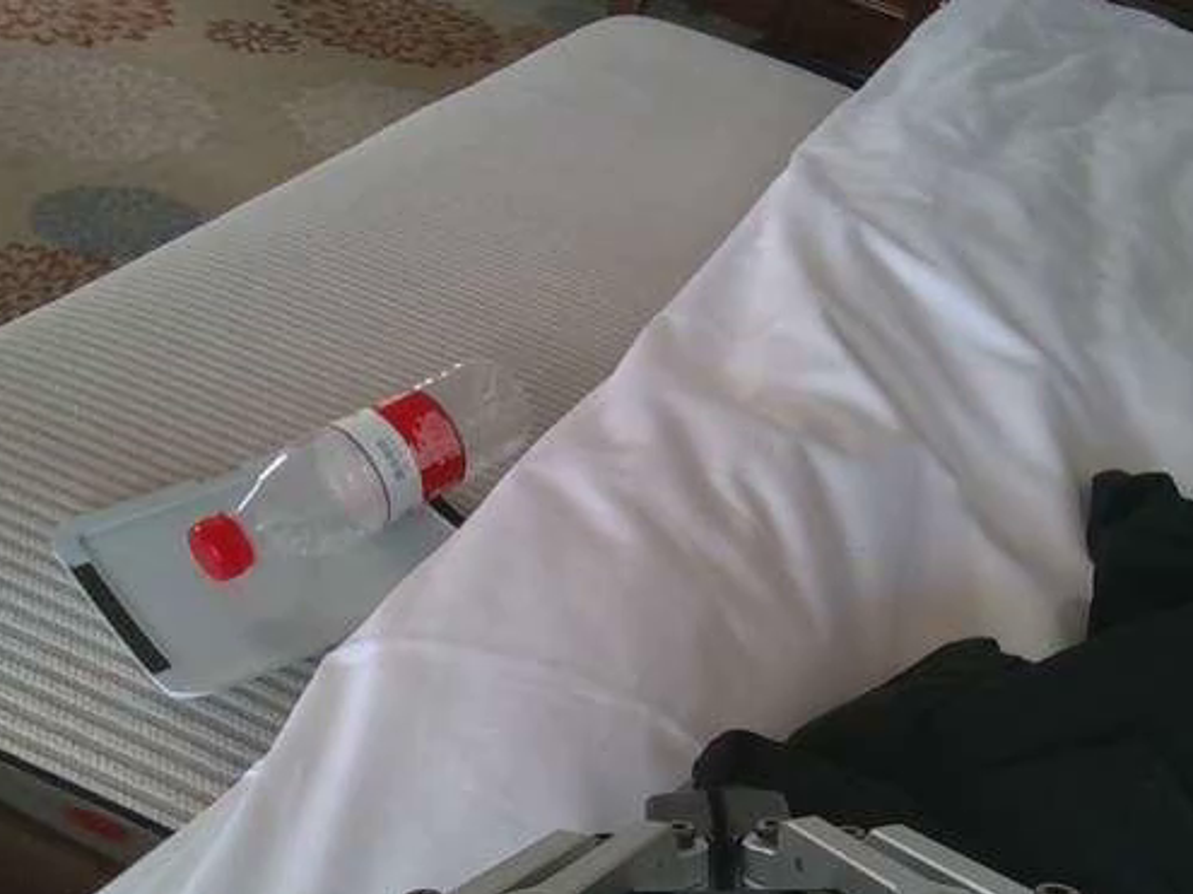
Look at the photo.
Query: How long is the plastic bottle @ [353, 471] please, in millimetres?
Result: 211 mm
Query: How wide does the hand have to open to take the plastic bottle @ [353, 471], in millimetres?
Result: 59 mm
